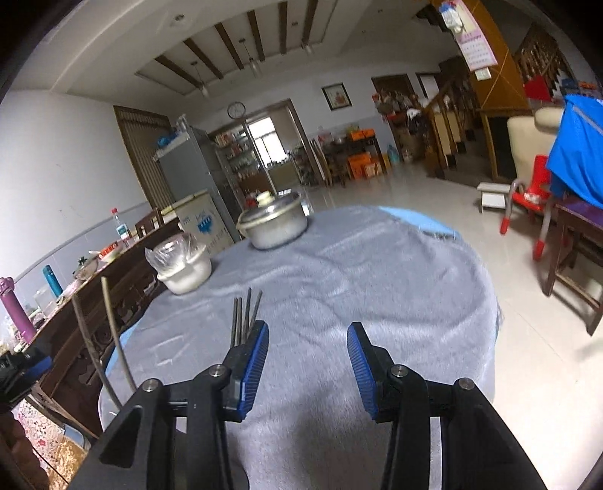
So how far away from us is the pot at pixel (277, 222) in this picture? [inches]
23.6 inches
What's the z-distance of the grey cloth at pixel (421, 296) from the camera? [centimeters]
28.1 centimeters
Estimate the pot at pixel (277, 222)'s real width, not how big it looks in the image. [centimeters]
19.0 centimeters
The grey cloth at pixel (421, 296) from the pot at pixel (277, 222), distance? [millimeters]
423 millimeters
